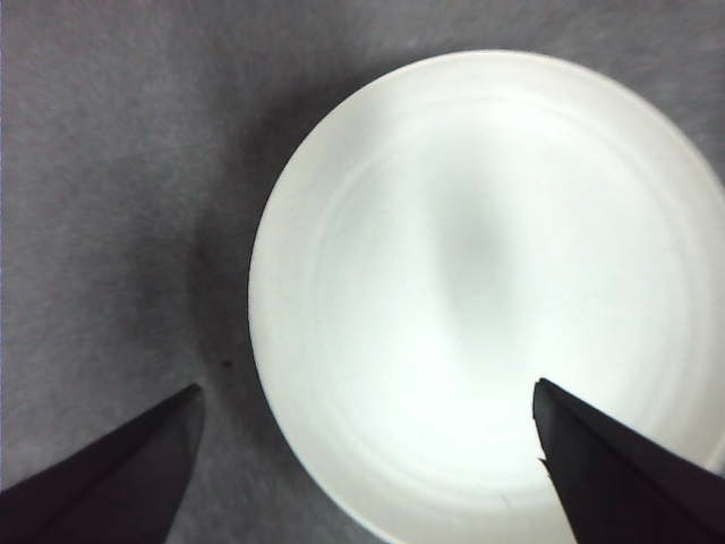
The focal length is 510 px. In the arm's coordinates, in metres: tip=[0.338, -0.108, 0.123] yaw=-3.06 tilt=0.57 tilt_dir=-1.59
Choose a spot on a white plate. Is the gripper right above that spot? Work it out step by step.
White plate: pixel (494, 221)
Spot straight below the gripper: (360, 390)
Gap right in the picture ≈ 0.060 m
Gap up in the picture ≈ 0.073 m
Picture right, in the arm's axes = (cos(yaw), sin(yaw)) = (cos(-3.06), sin(-3.06)) = (-0.997, -0.082)
Picture up, in the arm's axes = (-sin(yaw), cos(yaw)) = (0.082, -0.997)
Move = gap right × picture right + gap up × picture up = 0.060 × (-0.997, -0.082) + 0.073 × (0.082, -0.997) = (-0.054, -0.078) m
Target = tip + move = (0.338, -0.108) + (-0.054, -0.078) = (0.284, -0.186) m
Distance to move = √((-0.054)² + (-0.078)²) = 0.095 m
Lined up (within 0.02 m)? 0.095 ≥ 0.02, so no
